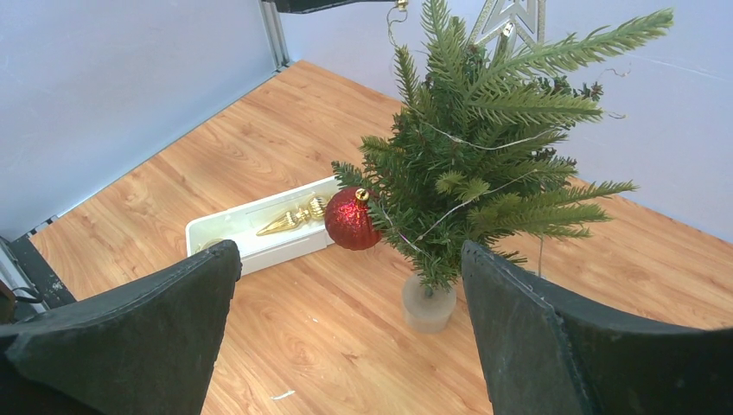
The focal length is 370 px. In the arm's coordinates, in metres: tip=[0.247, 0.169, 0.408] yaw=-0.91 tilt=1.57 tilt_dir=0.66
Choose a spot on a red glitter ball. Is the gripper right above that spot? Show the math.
Red glitter ball: at (349, 228)
Where the gripper would land: below the image
Gap right in the image ≈ -0.012 m
Gap up in the image ≈ 0.105 m
Image right, in the arm's axes = (cos(yaw), sin(yaw)) = (cos(-0.91), sin(-0.91)) = (0.614, -0.790)
Image up, in the arm's axes = (-sin(yaw), cos(yaw)) = (0.790, 0.614)
Move = gap right × image right + gap up × image up = -0.012 × (0.614, -0.790) + 0.105 × (0.790, 0.614) = (0.076, 0.074) m
Target = tip + move = (0.247, 0.169) + (0.076, 0.074) = (0.323, 0.243) m
Distance to move = √(0.076² + 0.074²) = 0.106 m
Lined up (within 0.02 m)? 0.106 ≥ 0.02, so no
